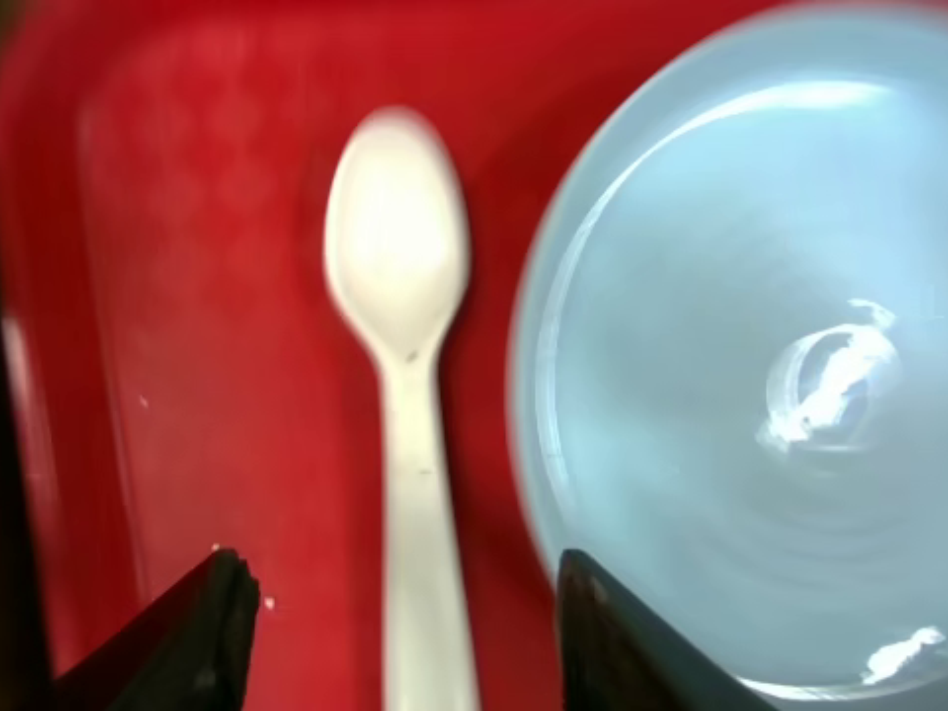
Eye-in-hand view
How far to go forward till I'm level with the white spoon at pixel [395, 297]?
8.1cm
